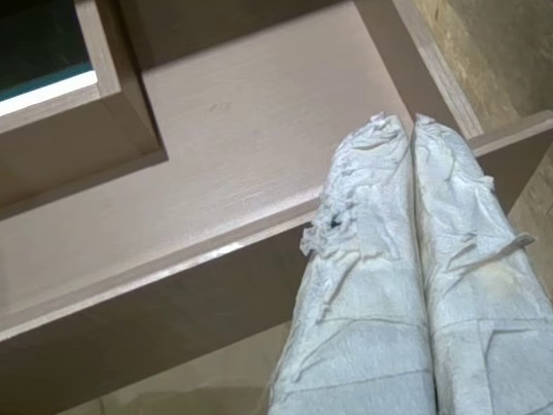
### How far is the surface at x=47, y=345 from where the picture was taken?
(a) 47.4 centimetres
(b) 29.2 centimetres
(a) 47.4 centimetres

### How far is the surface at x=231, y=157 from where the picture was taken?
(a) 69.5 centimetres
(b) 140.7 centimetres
(a) 69.5 centimetres

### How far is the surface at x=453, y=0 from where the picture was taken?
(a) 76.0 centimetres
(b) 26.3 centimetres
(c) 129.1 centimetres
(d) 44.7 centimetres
(a) 76.0 centimetres

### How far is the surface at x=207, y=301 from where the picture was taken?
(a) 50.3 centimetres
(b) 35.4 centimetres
(a) 50.3 centimetres

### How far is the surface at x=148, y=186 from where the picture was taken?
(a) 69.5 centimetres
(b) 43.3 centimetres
(a) 69.5 centimetres

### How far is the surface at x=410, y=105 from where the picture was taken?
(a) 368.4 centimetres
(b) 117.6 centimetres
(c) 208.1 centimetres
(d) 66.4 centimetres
(d) 66.4 centimetres

